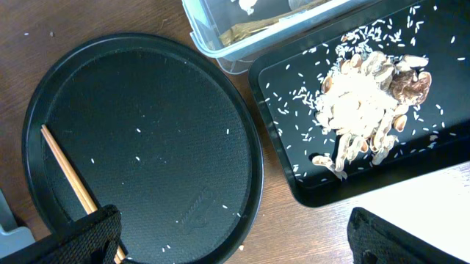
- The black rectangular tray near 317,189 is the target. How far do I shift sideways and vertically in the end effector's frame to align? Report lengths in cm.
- 10.8 cm to the right; 12.5 cm down.
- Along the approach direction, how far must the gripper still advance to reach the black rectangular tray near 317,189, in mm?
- 177 mm.
